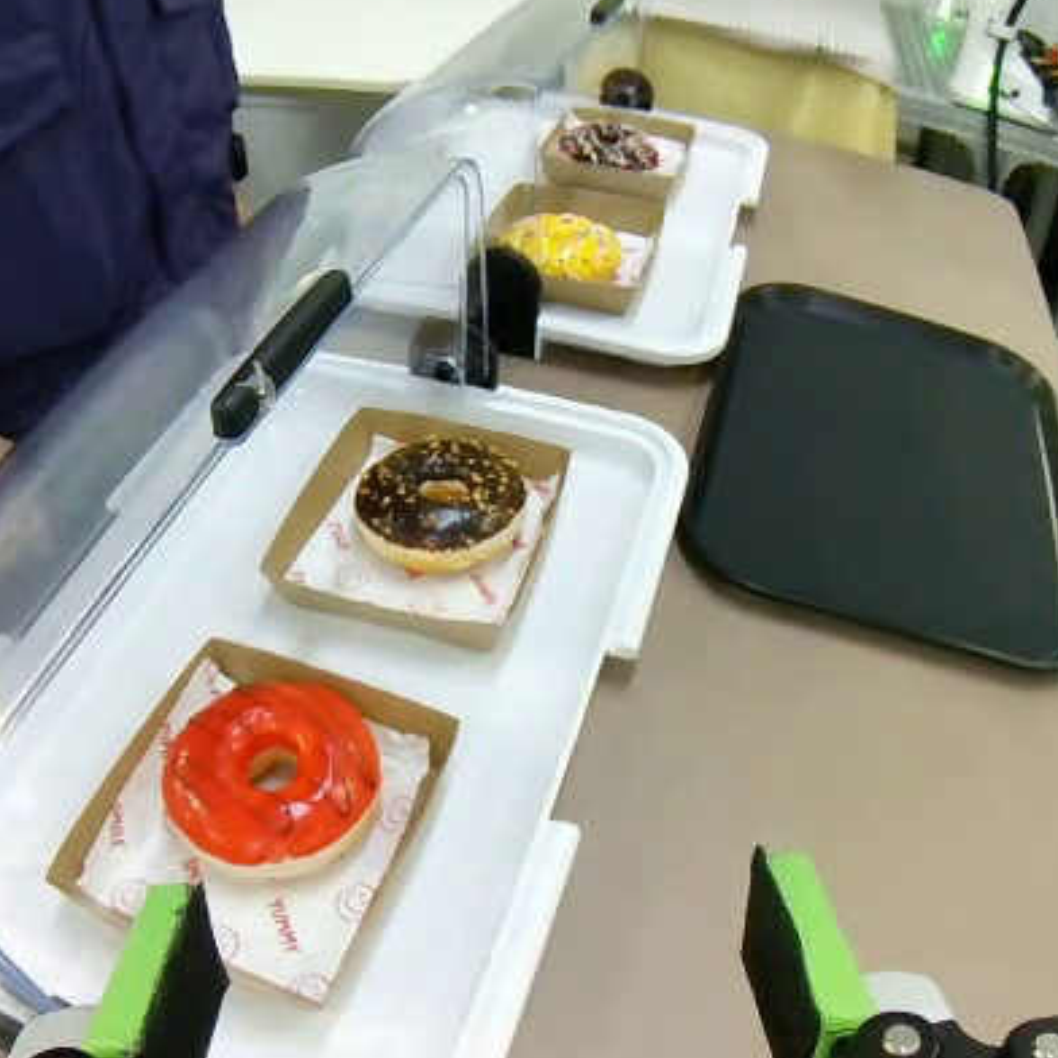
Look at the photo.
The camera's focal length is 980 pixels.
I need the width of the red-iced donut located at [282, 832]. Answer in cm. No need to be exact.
9

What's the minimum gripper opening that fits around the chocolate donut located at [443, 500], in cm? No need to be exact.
9

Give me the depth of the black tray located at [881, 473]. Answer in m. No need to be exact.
0.58

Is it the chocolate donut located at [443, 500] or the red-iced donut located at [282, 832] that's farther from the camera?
chocolate donut

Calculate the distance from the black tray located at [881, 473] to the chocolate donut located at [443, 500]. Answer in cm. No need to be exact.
29

